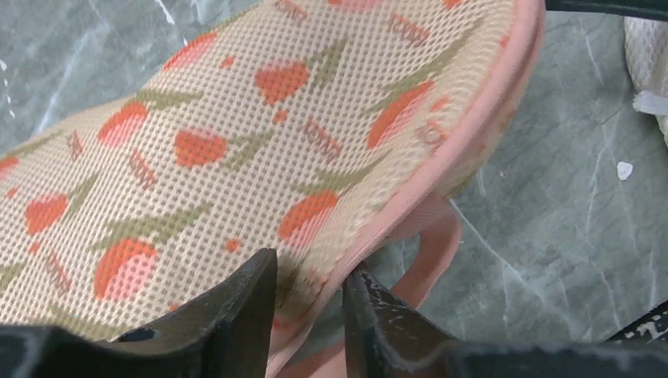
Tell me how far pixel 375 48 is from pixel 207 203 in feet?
0.293

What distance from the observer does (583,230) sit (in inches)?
9.43

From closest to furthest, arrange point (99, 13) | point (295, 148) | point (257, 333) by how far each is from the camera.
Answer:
point (257, 333)
point (295, 148)
point (99, 13)

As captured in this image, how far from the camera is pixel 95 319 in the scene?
0.499 feet

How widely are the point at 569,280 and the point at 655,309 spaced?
0.163ft

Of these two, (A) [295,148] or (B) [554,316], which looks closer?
(A) [295,148]

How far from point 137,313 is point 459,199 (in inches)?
6.82

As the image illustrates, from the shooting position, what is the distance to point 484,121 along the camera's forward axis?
5.05 inches

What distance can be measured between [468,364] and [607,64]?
0.276 m

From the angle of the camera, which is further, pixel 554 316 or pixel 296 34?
pixel 554 316

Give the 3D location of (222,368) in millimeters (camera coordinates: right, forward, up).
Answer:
(-19, 70, -30)

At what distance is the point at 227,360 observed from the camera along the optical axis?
7.3cm

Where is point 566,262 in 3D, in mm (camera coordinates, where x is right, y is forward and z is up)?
(130, 238, -41)

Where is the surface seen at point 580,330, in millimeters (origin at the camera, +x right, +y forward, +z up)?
(137, 234, -79)

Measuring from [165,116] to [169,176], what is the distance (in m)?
0.027

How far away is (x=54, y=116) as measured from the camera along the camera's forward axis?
0.823 feet

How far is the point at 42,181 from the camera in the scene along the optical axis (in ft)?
0.613

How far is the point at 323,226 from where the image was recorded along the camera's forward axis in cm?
15.1

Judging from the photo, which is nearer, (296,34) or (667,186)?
(296,34)

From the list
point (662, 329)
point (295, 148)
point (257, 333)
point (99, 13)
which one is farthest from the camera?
point (99, 13)

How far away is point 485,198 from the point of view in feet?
0.795

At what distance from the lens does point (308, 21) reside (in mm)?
182

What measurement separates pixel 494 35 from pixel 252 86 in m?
0.092
